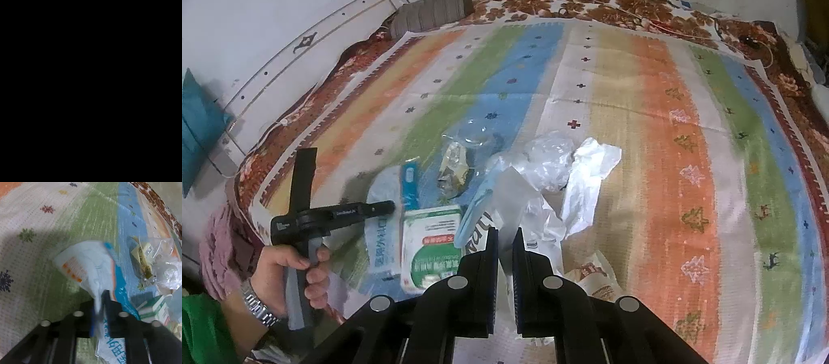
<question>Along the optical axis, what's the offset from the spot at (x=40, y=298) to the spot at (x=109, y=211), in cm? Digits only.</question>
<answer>12.3</answer>
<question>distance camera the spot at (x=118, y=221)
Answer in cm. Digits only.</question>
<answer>22.8</answer>
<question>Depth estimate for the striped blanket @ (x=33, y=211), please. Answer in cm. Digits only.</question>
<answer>12.5</answer>
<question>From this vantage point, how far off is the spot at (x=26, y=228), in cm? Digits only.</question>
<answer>11.4</answer>
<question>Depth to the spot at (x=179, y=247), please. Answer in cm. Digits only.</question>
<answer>62.9</answer>
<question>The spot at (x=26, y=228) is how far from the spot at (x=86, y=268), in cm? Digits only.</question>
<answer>9.7</answer>
